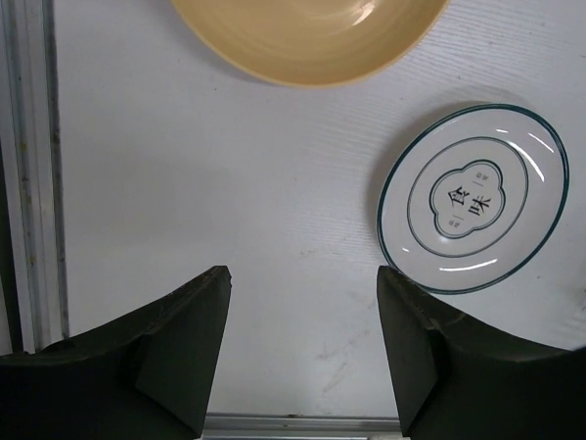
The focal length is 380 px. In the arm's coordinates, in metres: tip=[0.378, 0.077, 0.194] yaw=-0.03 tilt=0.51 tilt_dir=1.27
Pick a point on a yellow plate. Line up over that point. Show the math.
Yellow plate: pixel (288, 37)
Going straight down, the gripper lands at: (276, 167)
Offset right in the image ≈ 0.011 m
Offset up in the image ≈ 0.093 m
Image right, in the arm's axes = (cos(yaw), sin(yaw)) = (cos(-0.03), sin(-0.03)) = (1.000, -0.030)
Image up, in the arm's axes = (-sin(yaw), cos(yaw)) = (0.030, 1.000)
Move = offset right * image right + offset up * image up = 0.011 * (1.000, -0.030) + 0.093 * (0.030, 1.000) = (0.014, 0.093) m
Target = tip + move = (0.378, 0.077) + (0.014, 0.093) = (0.392, 0.170) m
Length of the move = sqrt(0.014^2 + 0.093^2) = 0.094 m
Lined up to begin with (within 0.02 m)? 0.094 >= 0.02, so no
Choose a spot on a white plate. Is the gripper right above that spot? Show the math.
White plate: pixel (473, 199)
Going straight down, the gripper lands at: (276, 167)
Offset right in the image ≈ 0.176 m
Offset up in the image ≈ -0.037 m
Image right, in the arm's axes = (cos(yaw), sin(yaw)) = (cos(-0.03), sin(-0.03)) = (1.000, -0.030)
Image up, in the arm's axes = (-sin(yaw), cos(yaw)) = (0.030, 1.000)
Move = offset right * image right + offset up * image up = 0.176 * (1.000, -0.030) + (-0.037) * (0.030, 1.000) = (0.175, -0.042) m
Target = tip + move = (0.378, 0.077) + (0.175, -0.042) = (0.553, 0.035) m
Length of the move = sqrt(0.175^2 + (-0.042)^2) = 0.180 m
Lined up (within 0.02 m)? 0.180 >= 0.02, so no
